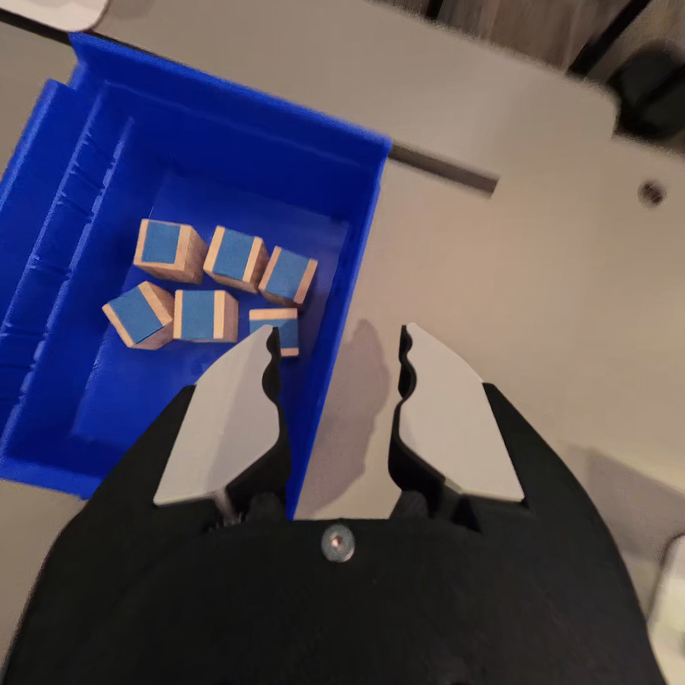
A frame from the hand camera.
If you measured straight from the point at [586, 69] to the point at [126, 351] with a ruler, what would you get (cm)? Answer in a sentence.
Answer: The vector from the point at [586, 69] to the point at [126, 351] has a length of 85.7cm.
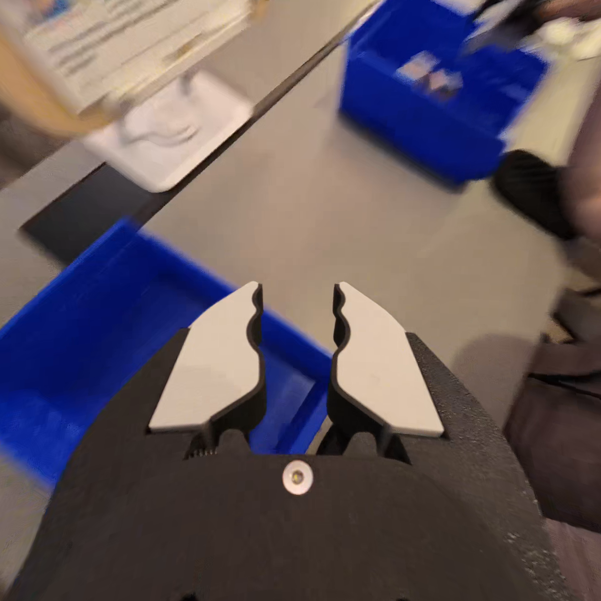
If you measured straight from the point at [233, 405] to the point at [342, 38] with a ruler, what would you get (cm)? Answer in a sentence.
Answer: The vector from the point at [233, 405] to the point at [342, 38] has a length of 72.7cm.
